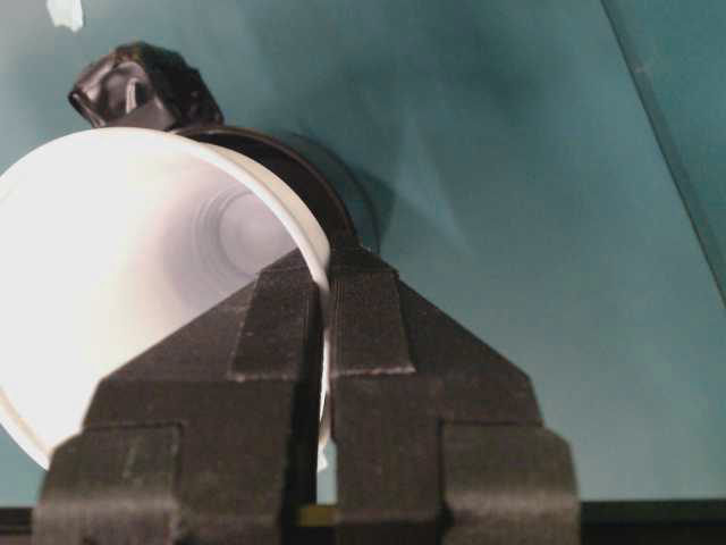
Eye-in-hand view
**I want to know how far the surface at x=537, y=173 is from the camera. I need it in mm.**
It's about 233 mm away.

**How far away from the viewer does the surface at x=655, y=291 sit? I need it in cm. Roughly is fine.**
24 cm from the camera.

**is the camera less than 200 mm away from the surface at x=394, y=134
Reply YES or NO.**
NO

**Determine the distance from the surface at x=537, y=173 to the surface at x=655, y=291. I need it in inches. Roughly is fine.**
I'd say 2 in.

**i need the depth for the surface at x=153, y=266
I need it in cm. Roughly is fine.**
Its depth is about 18 cm.

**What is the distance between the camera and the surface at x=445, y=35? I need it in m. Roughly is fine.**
I'd say 0.23 m.

